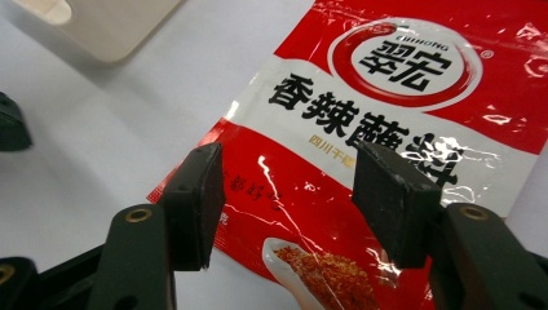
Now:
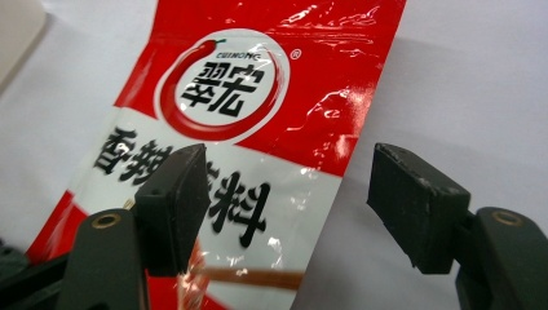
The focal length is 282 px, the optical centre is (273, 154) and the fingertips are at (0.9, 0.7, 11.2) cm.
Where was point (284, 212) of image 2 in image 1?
[477, 172]
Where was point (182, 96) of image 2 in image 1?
[360, 62]
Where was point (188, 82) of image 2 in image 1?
[365, 52]
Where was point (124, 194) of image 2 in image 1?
[310, 129]
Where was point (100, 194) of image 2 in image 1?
[283, 125]
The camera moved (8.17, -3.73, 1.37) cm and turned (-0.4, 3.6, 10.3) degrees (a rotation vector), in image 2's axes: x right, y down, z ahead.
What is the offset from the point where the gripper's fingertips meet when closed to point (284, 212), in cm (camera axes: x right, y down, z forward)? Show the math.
Same point in image 1: (477, 172)
Lens distortion: small
Corrected for the turn = (477, 172) rotated by (0.4, -3.6, -10.3) degrees = (451, 136)
Parallax in x = 451 − 284 = 167 px
Pixels from centre = 451 − 273 = 178 px
Depth = (focal length × move right − pixels from centre × move ahead) ÷ parallax = (282 × 8.17 − 178 × 1.37) ÷ 167 = (2303.94 − 243.86) ÷ 167 = 2060.08 ÷ 167 = 12.3 cm
Right of the camera = (x − centre x) × depth ÷ focal length = (284 − 273) × 12.3 ÷ 282 = 0.5 cm
Down from the camera = (y − centre y) × depth ÷ focal length = (212 − 154) × 12.3 ÷ 282 = 2.5 cm
Offset = (right, down, depth) − fingertips = (0.5, 2.5, 12.3) − (0.9, 0.7, 11.2) = (-0.4, 1.8, 1.1) cm
Between the fingers? no
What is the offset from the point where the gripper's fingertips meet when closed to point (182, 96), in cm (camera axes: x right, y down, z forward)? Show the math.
Same point in image 1: (360, 62)
Lens distortion: small
Corrected for the turn = (360, 62) rotated by (0.4, -3.6, -10.3) degrees = (324, 49)
Parallax in x = 324 − 182 = 142 px
Pixels from centre = 324 − 273 = 51 px
Depth = (focal length × move right − pixels from centre × move ahead) ÷ parallax = (282 × 8.17 − 51 × 1.37) ÷ 142 = (2303.94 − 69.87) ÷ 142 = 2234.07 ÷ 142 = 15.7 cm
Right of the camera = (x − centre x) × depth ÷ focal length = (182 − 273) × 15.7 ÷ 282 = -5.1 cm
Down from the camera = (y − centre y) × depth ÷ focal length = (96 − 154) × 15.7 ÷ 282 = -3.2 cm
Offset = (right, down, depth) − fingertips = (-5.1, -3.2, 15.7) − (0.9, 0.7, 11.2) = (-6.0, -3.9, 4.5) cm
Between the fingers? no
